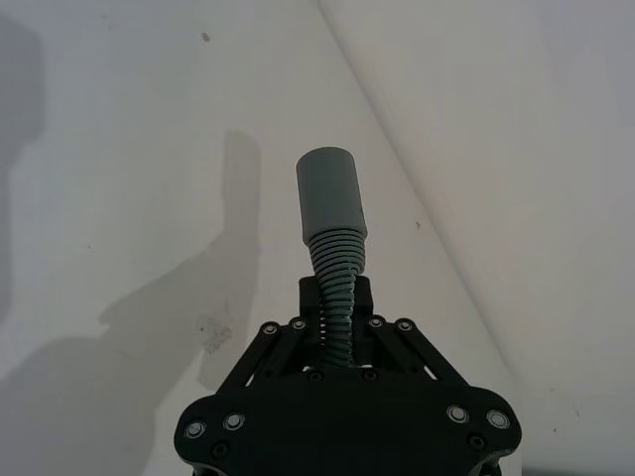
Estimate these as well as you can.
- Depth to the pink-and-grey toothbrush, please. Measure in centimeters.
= no pink-and-grey toothbrush in view
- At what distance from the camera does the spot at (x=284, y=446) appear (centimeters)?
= 9.5
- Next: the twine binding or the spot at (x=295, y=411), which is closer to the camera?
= not in frame
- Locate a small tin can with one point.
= no small tin can in view
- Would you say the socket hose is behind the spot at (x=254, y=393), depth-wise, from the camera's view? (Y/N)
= Y
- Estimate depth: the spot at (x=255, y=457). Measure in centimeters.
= 9.2
